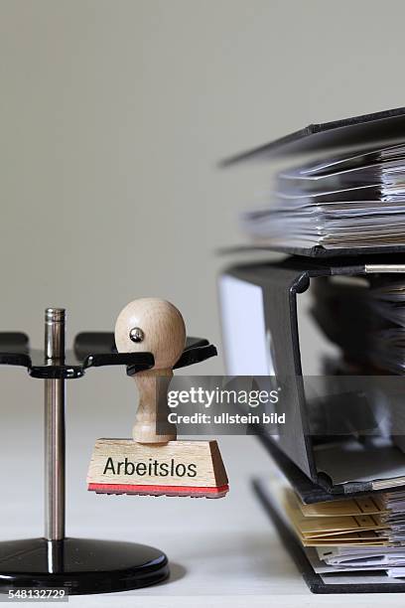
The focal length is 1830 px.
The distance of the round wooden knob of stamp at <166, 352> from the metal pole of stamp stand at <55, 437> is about 0.072 m.
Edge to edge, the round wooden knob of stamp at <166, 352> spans 0.026 m.
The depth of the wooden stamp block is 0.783 m.
